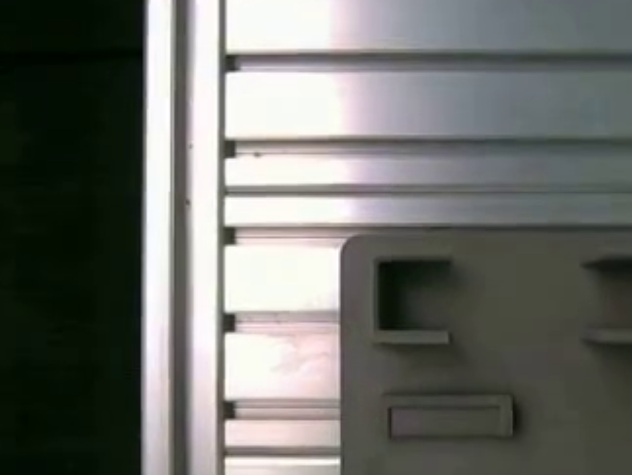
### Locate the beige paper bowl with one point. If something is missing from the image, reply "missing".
missing

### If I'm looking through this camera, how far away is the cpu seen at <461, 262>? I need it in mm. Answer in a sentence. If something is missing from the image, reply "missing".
missing

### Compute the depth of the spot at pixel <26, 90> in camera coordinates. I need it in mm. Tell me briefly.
Looks like 1277 mm.

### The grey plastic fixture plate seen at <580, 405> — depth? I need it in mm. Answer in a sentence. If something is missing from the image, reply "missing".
It's about 330 mm away.

